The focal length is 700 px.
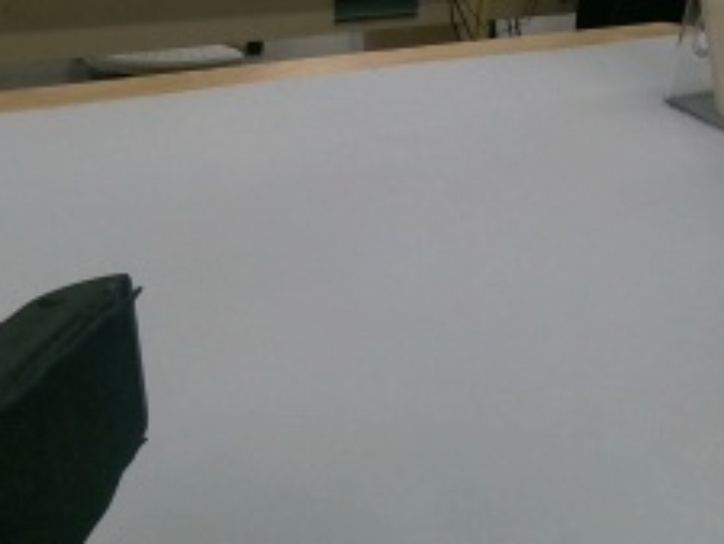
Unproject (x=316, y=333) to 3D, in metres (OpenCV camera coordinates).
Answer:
(-0.015, 0.021, 0.239)

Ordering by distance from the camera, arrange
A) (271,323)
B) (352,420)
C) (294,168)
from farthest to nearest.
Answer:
(294,168), (271,323), (352,420)

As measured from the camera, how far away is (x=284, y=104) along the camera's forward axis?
411mm

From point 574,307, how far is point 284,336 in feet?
0.35

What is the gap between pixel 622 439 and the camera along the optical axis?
0.20 metres

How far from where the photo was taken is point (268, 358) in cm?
22.8

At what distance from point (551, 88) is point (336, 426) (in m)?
0.33

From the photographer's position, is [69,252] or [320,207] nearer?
[69,252]

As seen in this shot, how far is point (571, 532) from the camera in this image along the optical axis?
0.18m

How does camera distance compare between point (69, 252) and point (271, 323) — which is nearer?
point (271, 323)

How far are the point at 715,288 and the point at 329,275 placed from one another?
15.1cm

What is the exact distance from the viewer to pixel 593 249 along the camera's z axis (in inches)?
11.37

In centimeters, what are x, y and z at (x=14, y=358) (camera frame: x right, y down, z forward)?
(-3.4, 0.8, 6.9)

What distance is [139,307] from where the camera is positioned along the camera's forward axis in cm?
24.7

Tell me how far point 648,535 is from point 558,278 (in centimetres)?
11.5

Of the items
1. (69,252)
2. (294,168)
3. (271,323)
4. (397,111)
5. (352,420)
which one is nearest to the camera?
(352,420)

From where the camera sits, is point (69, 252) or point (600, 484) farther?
point (69, 252)

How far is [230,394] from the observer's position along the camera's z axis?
214 mm

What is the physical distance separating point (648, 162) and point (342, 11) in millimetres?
1301

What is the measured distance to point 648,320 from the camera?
9.81 inches

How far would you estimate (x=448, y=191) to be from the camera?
12.94 inches

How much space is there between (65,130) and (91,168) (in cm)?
5.2

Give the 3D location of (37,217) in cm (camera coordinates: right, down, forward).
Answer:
(-13.5, -2.3, 29.6)
